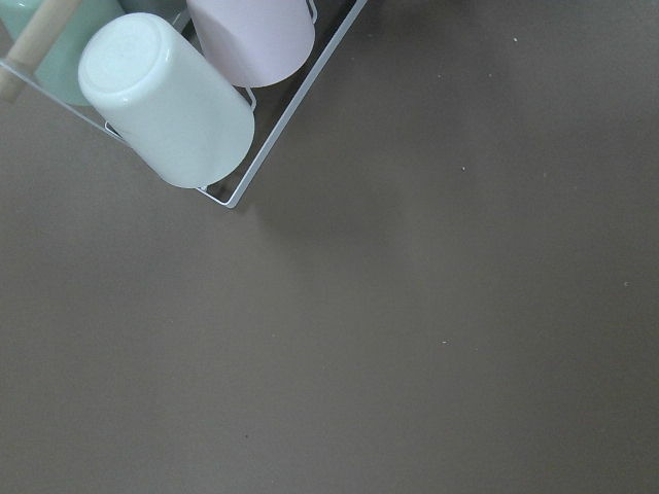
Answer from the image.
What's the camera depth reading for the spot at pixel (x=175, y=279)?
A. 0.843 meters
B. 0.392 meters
B. 0.392 meters
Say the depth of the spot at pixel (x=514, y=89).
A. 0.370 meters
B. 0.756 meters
A. 0.370 meters
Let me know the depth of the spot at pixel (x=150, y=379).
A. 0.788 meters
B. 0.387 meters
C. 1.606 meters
B. 0.387 meters
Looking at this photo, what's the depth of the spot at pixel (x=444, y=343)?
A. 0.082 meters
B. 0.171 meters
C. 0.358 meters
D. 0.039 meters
C. 0.358 meters
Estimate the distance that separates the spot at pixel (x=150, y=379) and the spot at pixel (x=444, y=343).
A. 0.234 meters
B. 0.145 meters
A. 0.234 meters
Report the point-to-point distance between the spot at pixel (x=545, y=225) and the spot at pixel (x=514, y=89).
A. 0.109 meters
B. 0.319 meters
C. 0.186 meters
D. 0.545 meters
A. 0.109 meters
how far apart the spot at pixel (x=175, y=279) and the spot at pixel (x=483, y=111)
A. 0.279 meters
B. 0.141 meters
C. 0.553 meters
A. 0.279 meters
